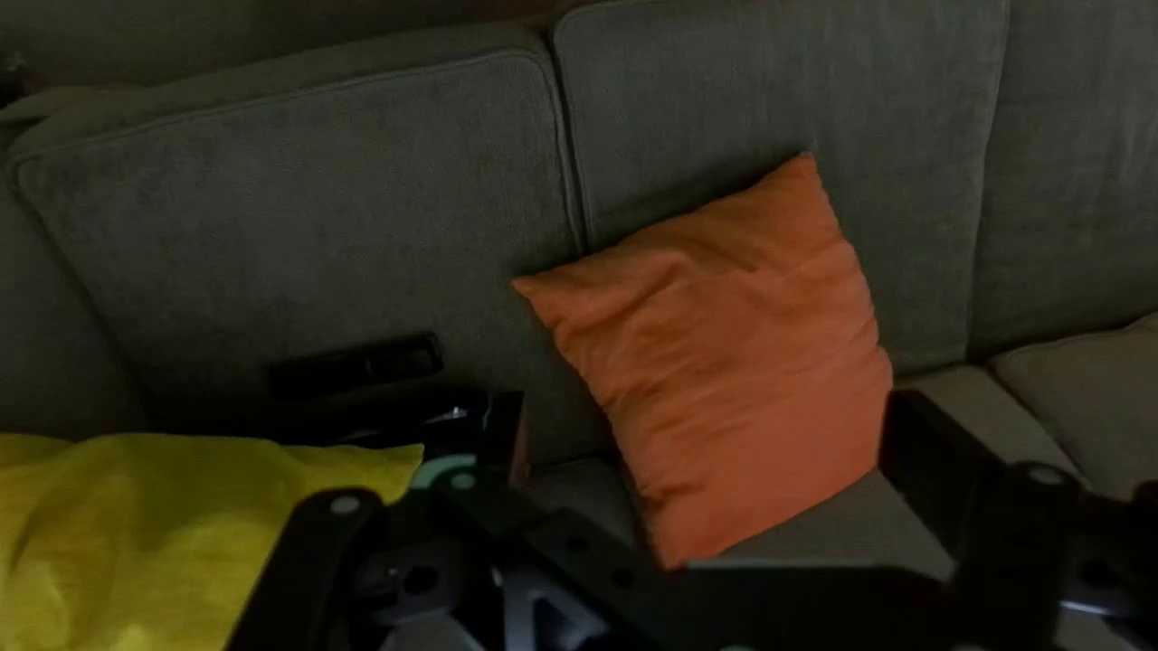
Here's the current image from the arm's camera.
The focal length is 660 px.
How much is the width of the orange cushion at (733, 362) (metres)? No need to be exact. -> 0.36 metres
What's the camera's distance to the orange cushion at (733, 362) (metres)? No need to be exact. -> 0.78 metres
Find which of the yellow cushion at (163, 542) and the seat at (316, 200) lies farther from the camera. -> The seat
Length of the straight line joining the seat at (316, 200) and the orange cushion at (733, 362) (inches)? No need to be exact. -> 20 inches
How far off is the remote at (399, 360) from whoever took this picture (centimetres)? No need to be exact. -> 81 centimetres
